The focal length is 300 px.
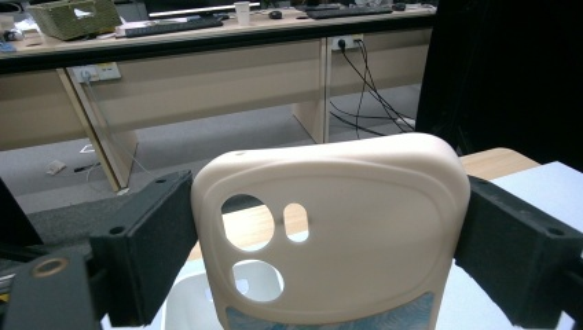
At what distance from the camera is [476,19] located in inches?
44.03

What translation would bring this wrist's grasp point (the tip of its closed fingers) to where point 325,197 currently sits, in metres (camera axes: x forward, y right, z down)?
(-0.033, 0.000, 0.001)

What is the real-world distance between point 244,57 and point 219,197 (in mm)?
1520

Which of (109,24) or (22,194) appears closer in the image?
(109,24)

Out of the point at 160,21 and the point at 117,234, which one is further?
the point at 160,21

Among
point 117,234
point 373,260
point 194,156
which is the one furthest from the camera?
point 194,156

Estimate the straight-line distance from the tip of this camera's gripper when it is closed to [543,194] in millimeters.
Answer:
520

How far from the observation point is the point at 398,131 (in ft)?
6.451

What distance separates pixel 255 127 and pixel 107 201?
41.54 inches

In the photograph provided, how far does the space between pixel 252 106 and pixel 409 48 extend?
94.0cm

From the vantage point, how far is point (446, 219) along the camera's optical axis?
80 mm

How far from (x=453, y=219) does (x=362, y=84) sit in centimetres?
176.8

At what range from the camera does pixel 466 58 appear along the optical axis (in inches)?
47.17

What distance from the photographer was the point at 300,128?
7.029ft

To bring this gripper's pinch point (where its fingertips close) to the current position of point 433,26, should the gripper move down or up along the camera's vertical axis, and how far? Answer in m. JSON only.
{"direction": "up", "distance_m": 0.556}

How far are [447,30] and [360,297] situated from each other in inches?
53.05

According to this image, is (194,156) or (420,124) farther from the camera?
(194,156)

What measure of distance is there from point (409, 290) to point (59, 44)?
1.673 m

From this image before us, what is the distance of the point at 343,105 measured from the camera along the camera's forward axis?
231.7 centimetres

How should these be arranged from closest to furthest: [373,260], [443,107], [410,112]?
1. [373,260]
2. [443,107]
3. [410,112]

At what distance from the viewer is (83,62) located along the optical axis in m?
0.898

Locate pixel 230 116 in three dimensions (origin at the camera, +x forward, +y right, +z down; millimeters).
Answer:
(2377, -485, -394)

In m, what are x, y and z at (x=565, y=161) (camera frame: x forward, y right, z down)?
(1.024, 0.950, -0.014)

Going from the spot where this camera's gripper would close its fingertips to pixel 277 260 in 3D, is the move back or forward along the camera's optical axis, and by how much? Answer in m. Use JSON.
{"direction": "back", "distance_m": 0.024}

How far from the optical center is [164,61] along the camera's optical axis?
1.397 meters

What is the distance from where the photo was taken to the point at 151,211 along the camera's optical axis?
7.1 cm

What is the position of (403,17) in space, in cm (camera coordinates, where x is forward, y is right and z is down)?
(113.7, 43.1, -57.0)
